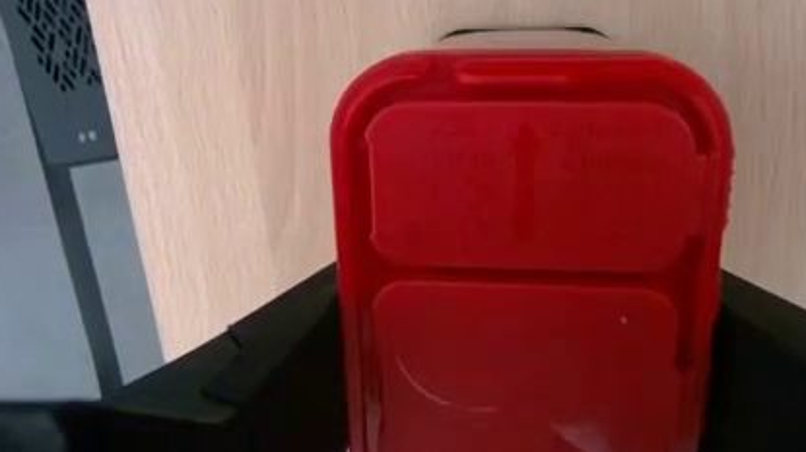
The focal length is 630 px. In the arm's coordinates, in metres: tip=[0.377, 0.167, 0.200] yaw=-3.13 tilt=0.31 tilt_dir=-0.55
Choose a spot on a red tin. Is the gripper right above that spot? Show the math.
Red tin: pixel (533, 278)
Spot straight below the gripper: (519, 276)
Gap right in the picture ≈ 0.007 m
Gap up in the picture ≈ 0.012 m
Picture right, in the arm's axes = (cos(yaw), sin(yaw)) = (cos(-3.13), sin(-3.13)) = (-1.000, -0.012)
Picture up, in the arm's axes = (-sin(yaw), cos(yaw)) = (0.012, -1.000)
Move = gap right × picture right + gap up × picture up = 0.007 × (-1.000, -0.012) + 0.012 × (0.012, -1.000) = (-0.007, -0.012) m
Goal = tip + move = (0.377, 0.167) + (-0.007, -0.012) = (0.370, 0.155) m
Length of the move = √((-0.007)² + (-0.012)²) = 0.014 m
Lined up (within 0.02 m)? 0.014 < 0.02, so yes
